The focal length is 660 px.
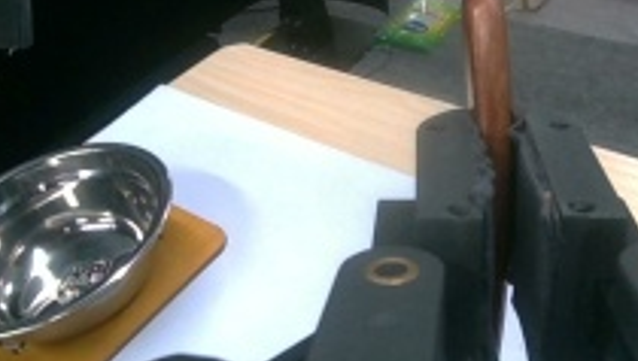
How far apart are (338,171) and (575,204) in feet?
1.216

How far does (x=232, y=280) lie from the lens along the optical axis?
15.39 inches

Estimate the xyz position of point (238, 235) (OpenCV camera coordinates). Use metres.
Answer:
(-0.046, 0.032, 0.416)

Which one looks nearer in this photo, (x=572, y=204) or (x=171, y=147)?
(x=572, y=204)

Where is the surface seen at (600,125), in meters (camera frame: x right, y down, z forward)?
(0.616, -0.117, 1.369)

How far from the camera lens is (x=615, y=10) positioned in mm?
1682

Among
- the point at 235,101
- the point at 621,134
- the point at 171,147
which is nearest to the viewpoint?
the point at 171,147

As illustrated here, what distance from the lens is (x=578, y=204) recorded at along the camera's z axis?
0.066 meters

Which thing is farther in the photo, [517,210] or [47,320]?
[47,320]

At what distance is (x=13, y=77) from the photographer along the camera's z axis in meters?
1.311

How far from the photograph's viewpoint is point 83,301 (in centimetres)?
33.9

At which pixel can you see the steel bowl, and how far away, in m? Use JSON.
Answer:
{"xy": [37, 241], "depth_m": 0.432}

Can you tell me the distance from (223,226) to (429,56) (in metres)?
1.357

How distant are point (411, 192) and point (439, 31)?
4.643 feet

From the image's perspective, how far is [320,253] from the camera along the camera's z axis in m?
0.389

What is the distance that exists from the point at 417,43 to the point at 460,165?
5.552 feet

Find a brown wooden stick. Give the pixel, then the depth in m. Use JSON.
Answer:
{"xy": [487, 98], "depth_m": 0.083}

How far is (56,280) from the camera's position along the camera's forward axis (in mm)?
418

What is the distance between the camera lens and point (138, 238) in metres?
0.417
